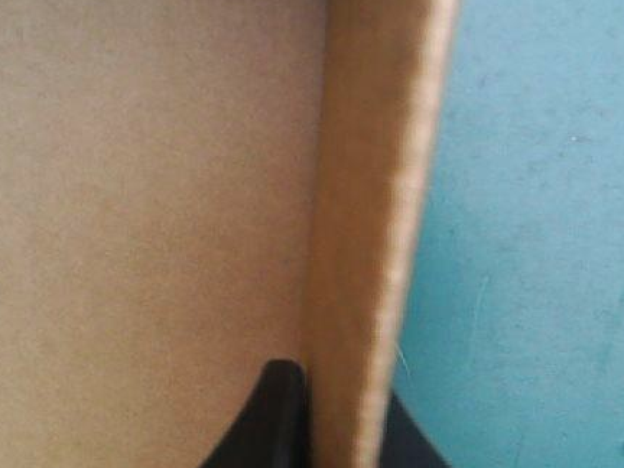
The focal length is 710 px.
Q1. Could you figure out which of the spot at pixel (x=533, y=347) and the spot at pixel (x=70, y=97) is farther away?
(1) the spot at pixel (x=533, y=347)
(2) the spot at pixel (x=70, y=97)
A1. 1

Q2. Between the spot at pixel (x=533, y=347) and the spot at pixel (x=431, y=288), how far is it?
(1) 1.5 centimetres
(2) 2.4 centimetres
(3) 6.0 centimetres
(4) 3.8 centimetres
A2. 4

Q3. What is the distance between the spot at pixel (x=70, y=97) and the spot at pixel (x=552, y=7), measured point to point?
(1) 10.0 centimetres
(2) 14.8 centimetres
A3. 2

Q4. I need to know: is the spot at pixel (x=431, y=288) nearer the camera than the spot at pixel (x=59, y=291) is?
(1) No
(2) Yes
A4. 1

Q5. how far between the spot at pixel (x=210, y=393) and the spot at pixel (x=59, y=291)
(1) 2.4 centimetres
(2) 4.6 centimetres
(3) 1.3 centimetres
(4) 0.7 centimetres
A5. 2

Q6. Let me know the depth of the spot at pixel (x=210, y=393).
(1) 18.2 centimetres
(2) 27.7 centimetres
A6. 1

Q7. distance camera the spot at pixel (x=552, y=7)
(1) 47.4 centimetres
(2) 22.5 centimetres
(3) 100.0 centimetres
(4) 210.9 centimetres
A7. 2

